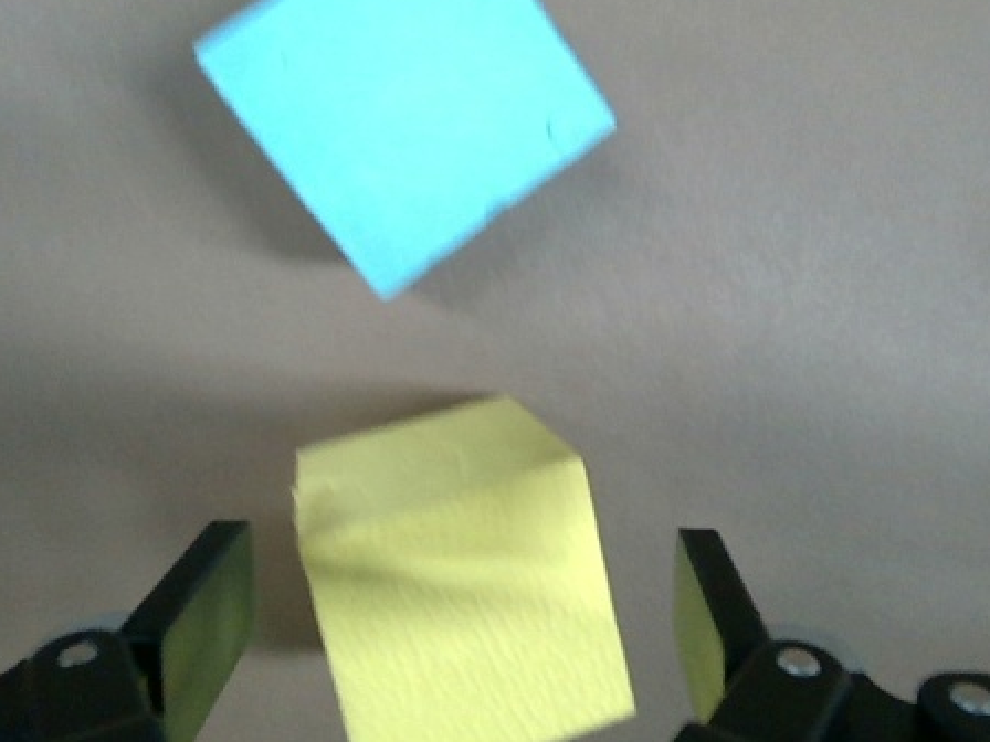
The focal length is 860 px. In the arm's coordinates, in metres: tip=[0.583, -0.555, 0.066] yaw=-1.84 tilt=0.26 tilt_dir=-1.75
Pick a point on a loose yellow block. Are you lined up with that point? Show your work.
Loose yellow block: pixel (467, 601)
Spot straight below the gripper: (454, 561)
Gap right in the picture ~ 0.002 m
Gap up in the picture ~ -0.009 m
Picture right, in the arm's axes = (cos(yaw), sin(yaw)) = (cos(-1.84), sin(-1.84)) = (-0.266, -0.964)
Picture up, in the arm's axes = (-sin(yaw), cos(yaw)) = (0.964, -0.266)
Move = gap right * picture right + gap up * picture up = 0.002 * (-0.266, -0.964) + (-0.009) * (0.964, -0.266) = (-0.009, 0.000) m
Goal = tip + move = (0.583, -0.555) + (-0.009, 0.000) = (0.574, -0.555) m
Length of the move = sqrt((-0.009)**2 + 0.000**2) = 0.009 m
Lined up (within 0.02 m)? 0.009 < 0.02, so yes
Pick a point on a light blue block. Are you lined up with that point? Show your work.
Light blue block: pixel (407, 85)
Spot straight below the gripper: (454, 561)
Gap right in the picture ~ -0.007 m
Gap up in the picture ~ 0.096 m
Picture right, in the arm's axes = (cos(yaw), sin(yaw)) = (cos(-1.84), sin(-1.84)) = (-0.266, -0.964)
Picture up, in the arm's axes = (-sin(yaw), cos(yaw)) = (0.964, -0.266)
Move = gap right * picture right + gap up * picture up = -0.007 * (-0.266, -0.964) + 0.096 * (0.964, -0.266) = (0.094, -0.019) m
Goal = tip + move = (0.583, -0.555) + (0.094, -0.019) = (0.677, -0.574) m
Length of the move = sqrt(0.094**2 + (-0.019)**2) = 0.096 m
Lined up (within 0.02 m)? 0.096 >= 0.02, so no
